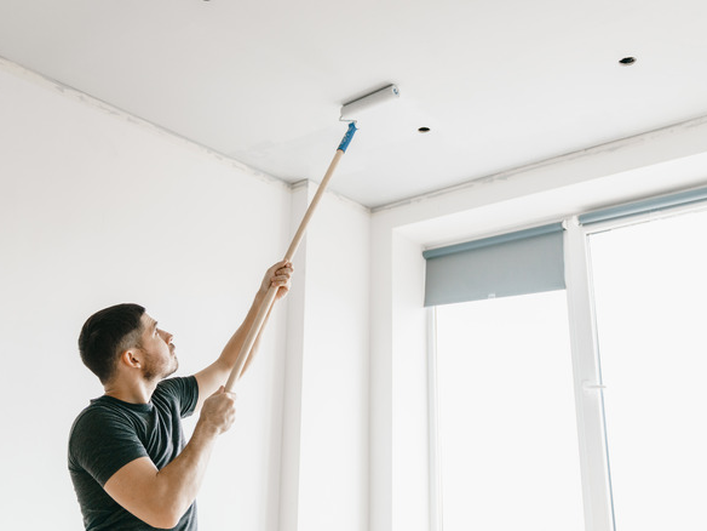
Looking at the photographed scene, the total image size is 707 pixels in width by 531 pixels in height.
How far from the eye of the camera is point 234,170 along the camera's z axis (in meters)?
2.58

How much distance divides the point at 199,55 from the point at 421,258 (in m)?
1.74

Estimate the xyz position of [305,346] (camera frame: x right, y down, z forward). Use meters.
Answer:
(-0.21, 0.35, 2.61)

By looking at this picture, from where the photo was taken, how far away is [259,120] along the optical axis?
2264 mm

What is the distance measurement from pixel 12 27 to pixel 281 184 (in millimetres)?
1293

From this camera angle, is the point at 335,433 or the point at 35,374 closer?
the point at 35,374

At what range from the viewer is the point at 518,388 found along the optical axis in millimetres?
2833

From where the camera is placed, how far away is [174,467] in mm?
1169

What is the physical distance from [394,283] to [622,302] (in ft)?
3.40

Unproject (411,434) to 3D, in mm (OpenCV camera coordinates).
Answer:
(278, 819, 2915)

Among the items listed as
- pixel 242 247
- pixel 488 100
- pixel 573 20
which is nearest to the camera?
pixel 573 20

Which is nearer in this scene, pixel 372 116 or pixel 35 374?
pixel 35 374

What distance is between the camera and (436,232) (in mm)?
3092

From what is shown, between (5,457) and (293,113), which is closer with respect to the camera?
(5,457)

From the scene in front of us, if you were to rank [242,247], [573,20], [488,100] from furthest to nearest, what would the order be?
[242,247], [488,100], [573,20]

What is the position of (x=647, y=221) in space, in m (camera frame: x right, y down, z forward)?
(1.26, -0.19, 2.60)

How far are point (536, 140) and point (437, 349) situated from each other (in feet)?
4.06

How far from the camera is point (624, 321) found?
2.59m

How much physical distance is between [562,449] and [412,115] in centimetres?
159

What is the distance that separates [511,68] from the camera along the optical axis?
6.34 feet

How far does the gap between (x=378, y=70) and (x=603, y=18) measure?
67 cm

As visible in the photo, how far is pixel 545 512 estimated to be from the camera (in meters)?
2.64

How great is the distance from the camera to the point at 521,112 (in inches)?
86.5
